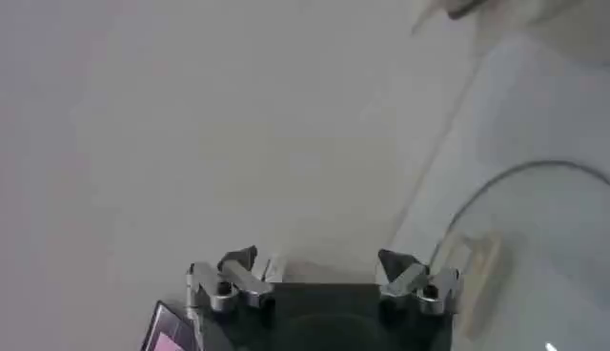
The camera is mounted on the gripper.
Input: What's the z-distance of point [414, 113] from the camera, in millimetres?
Output: Depth: 603 millimeters.
Input: distance camera point [153, 242]
Give it in millimetres.
Output: Close to 723 millimeters.
Input: Estimate how far from the lens point [560, 317] is. Give it in millimetres.
Output: The depth is 242 millimeters.
Input: depth of point [91, 109]
Give it in millimetres.
Output: 664 millimeters or so.
Input: Does the camera see point [184, 191] at a greater distance than point [566, 127]? Return a boolean.
Output: true
Input: Need depth of point [24, 258] from the camera. Give it in millimetres.
Output: Looks like 768 millimeters.
